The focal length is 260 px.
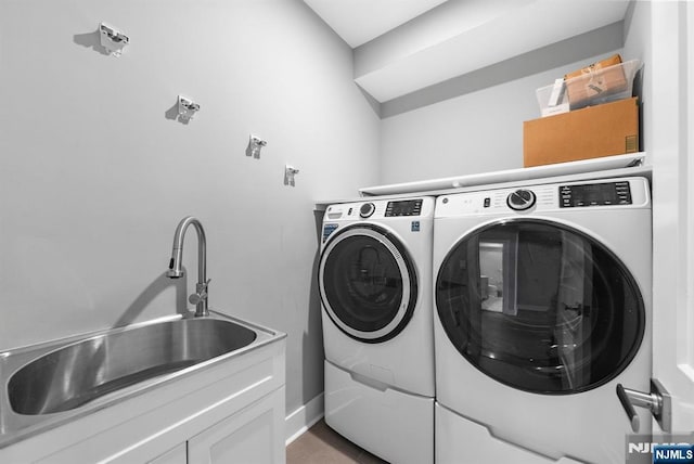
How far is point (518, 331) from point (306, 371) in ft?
4.06

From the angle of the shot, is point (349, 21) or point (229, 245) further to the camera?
point (349, 21)

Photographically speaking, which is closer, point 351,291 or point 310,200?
point 351,291

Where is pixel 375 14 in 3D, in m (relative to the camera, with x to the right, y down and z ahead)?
(0.20, -1.48, 1.79)

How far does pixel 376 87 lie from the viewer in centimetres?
223

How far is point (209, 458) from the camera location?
2.39ft

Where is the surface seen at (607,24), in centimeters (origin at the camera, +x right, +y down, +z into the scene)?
(155, -124, 157)

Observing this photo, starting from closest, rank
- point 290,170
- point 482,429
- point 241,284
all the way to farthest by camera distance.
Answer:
point 482,429
point 241,284
point 290,170

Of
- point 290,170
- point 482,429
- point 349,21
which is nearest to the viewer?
point 482,429

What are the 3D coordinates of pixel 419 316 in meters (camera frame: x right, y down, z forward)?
(0.33, 0.38, 1.20)

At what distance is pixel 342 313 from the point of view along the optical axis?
1.44 meters

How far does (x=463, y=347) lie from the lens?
1096 mm

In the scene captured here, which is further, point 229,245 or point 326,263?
point 326,263

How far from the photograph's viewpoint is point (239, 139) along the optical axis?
4.35 feet

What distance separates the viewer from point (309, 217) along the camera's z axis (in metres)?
1.70

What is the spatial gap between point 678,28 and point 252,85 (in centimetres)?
148

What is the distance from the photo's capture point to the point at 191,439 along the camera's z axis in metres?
0.68

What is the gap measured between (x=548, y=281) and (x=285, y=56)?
1755 mm

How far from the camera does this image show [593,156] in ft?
4.12

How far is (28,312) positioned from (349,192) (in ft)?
5.56

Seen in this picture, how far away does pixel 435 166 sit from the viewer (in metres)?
2.18

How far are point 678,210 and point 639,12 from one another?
5.06 ft

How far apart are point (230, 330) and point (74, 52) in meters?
1.07
